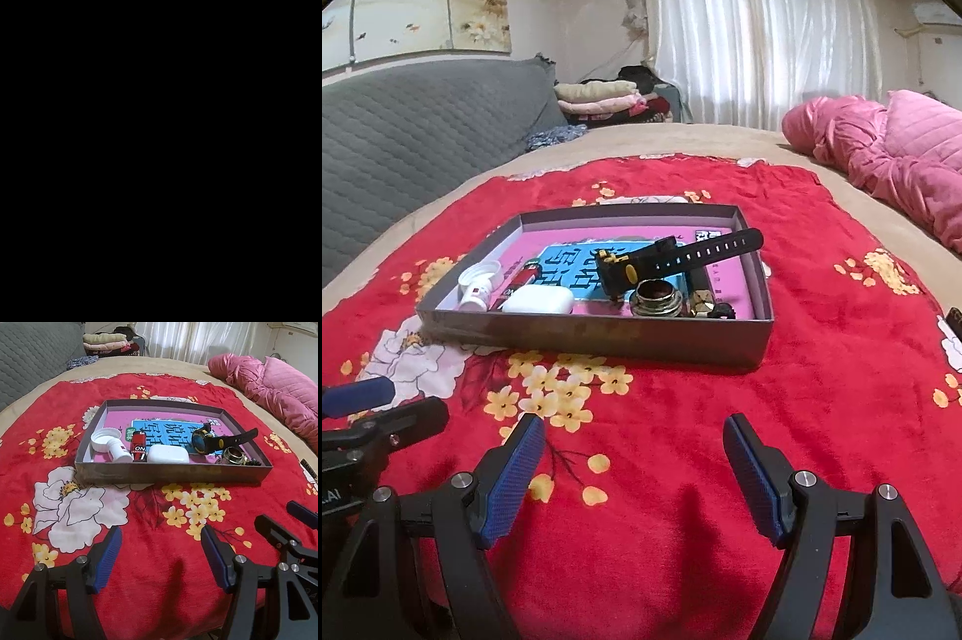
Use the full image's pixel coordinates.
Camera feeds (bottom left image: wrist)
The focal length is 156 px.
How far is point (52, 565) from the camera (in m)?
0.116
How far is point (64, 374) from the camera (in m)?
0.656
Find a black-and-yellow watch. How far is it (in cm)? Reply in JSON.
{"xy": [215, 439], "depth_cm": 21.7}
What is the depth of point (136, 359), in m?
1.046
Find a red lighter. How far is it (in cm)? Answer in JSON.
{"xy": [139, 447], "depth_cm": 22.8}
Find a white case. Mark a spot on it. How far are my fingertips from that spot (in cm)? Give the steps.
Where the fingertips would meet: pixel (162, 528), depth ≈ 13.1 cm
White case: pixel (168, 454), depth ≈ 21.0 cm
Forward = object depth − fingertip depth = 21.0 − 13.1 = 7.9 cm
Right of the fingertips ≈ 0.8 cm
Down from the fingertips ≈ -8.0 cm
Straight-line distance = √(forward² + right² + down²) = √(7.9² + 0.8² + (-8.0)²) = 11.3 cm
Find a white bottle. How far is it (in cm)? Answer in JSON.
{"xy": [119, 451], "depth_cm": 19.3}
